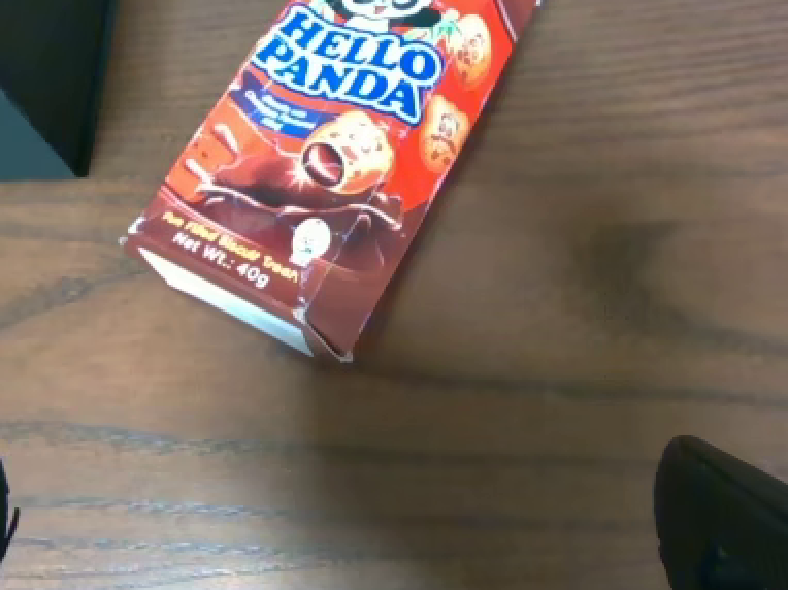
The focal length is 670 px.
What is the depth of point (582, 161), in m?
0.225
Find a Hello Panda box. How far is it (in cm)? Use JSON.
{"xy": [277, 225], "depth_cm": 17.8}
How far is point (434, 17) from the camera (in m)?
0.196
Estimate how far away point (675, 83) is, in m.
0.233
